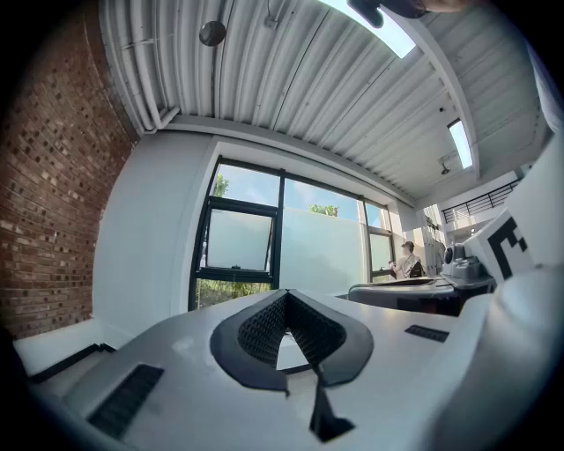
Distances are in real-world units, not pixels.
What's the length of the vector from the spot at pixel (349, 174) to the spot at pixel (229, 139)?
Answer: 6.3 ft.
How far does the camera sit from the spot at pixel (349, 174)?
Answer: 6.8 ft.
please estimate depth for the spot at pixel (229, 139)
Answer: 4.8 ft.
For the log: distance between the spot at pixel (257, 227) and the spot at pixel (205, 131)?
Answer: 4.7 ft.
